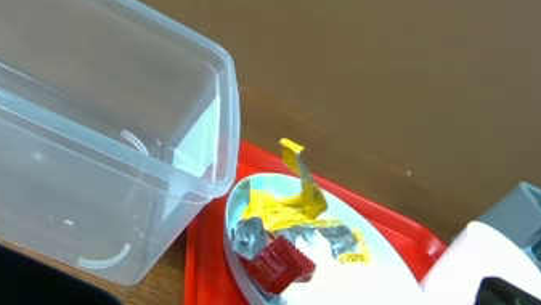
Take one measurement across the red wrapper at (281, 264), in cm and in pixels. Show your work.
Physical size ≈ 3.5 cm
Opposite edges: (253, 279), (301, 254)
Size in pixels = √((301 - 253)² + (279 - 254)²) = 54 px
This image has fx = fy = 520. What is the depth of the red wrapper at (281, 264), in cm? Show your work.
Depth = focal length · physical size / size in pixels = 520 · 3.5 / 54 = 33.7 cm
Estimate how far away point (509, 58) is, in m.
0.626
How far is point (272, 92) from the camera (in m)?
0.645
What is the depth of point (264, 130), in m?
0.564
